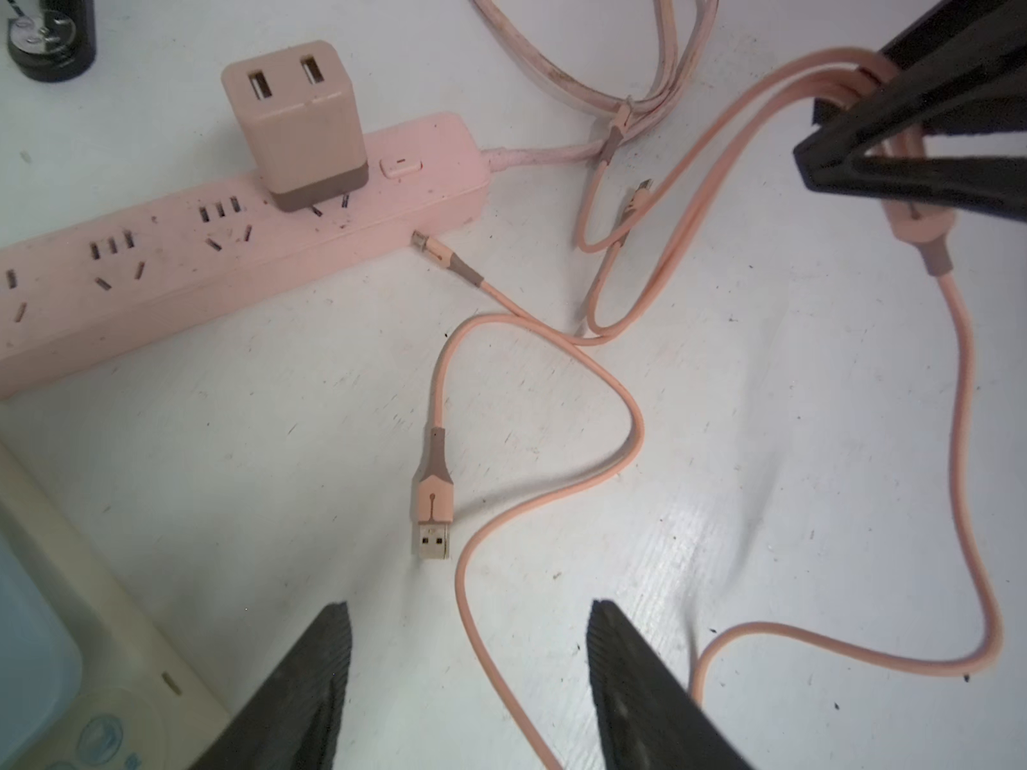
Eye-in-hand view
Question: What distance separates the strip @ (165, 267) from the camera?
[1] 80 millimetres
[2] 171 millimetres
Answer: 2

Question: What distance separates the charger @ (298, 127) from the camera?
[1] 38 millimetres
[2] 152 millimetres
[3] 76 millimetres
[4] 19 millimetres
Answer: 2

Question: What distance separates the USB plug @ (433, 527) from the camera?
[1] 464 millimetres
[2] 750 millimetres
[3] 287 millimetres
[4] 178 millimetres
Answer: 4

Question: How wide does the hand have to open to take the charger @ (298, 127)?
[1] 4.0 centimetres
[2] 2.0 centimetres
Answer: 1

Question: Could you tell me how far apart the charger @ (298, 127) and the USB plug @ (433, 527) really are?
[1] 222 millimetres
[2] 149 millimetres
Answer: 2

